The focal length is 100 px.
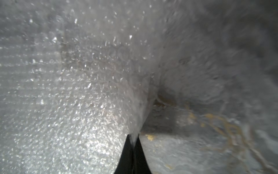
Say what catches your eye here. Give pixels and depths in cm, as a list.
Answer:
- bubble wrap [78,93]: 11.4 cm

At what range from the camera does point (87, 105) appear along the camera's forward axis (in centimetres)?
11.4

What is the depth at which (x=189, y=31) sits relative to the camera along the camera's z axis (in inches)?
3.28

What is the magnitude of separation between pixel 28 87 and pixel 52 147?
0.271ft

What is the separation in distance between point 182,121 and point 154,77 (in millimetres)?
50

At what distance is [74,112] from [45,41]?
0.082 metres

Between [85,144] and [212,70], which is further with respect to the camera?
[85,144]

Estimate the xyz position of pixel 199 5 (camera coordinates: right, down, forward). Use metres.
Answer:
(0.052, -0.061, 0.079)

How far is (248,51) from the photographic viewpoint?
0.258ft

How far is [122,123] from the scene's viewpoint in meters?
0.111

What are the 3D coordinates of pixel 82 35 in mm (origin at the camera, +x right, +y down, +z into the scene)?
(-54, -48, 100)

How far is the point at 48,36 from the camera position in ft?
0.353

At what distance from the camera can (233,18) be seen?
0.077m

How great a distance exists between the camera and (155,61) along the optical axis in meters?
0.092

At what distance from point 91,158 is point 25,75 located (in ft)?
0.425

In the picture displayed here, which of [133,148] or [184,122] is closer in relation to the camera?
[133,148]

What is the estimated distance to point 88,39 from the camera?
10.0 cm

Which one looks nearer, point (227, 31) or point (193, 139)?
point (227, 31)
